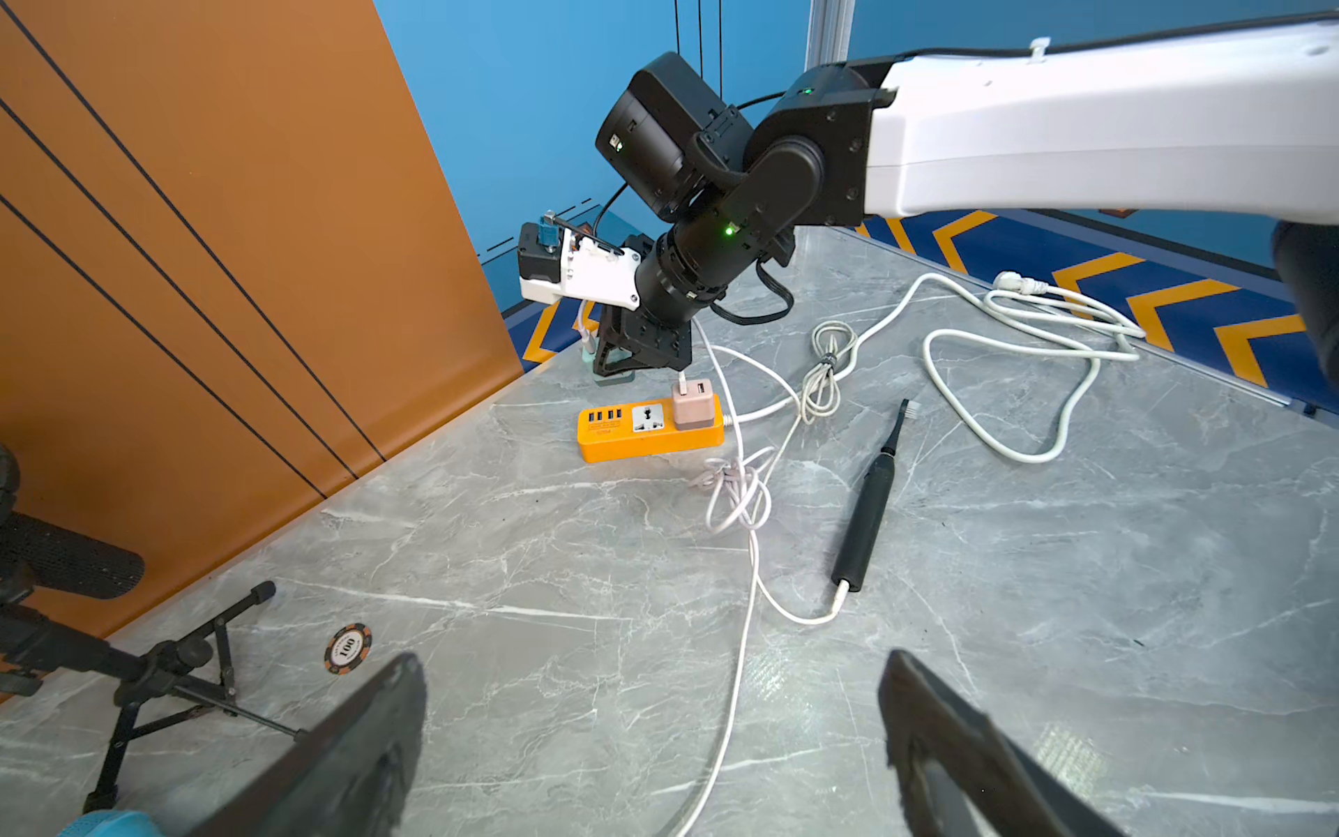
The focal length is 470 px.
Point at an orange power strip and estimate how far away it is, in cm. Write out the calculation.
Location: (621, 431)
Edges: (646, 401), (653, 454)
Size in pixels = sqrt((653 - 646)^2 + (454 - 401)^2) = 53 px
Physical size: about 5.5 cm
Depth = focal length * physical size / size in pixels = 470 * 5.5 / 53 = 48.8 cm
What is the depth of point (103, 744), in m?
0.39
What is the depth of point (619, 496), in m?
0.49
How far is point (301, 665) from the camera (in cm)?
41.4
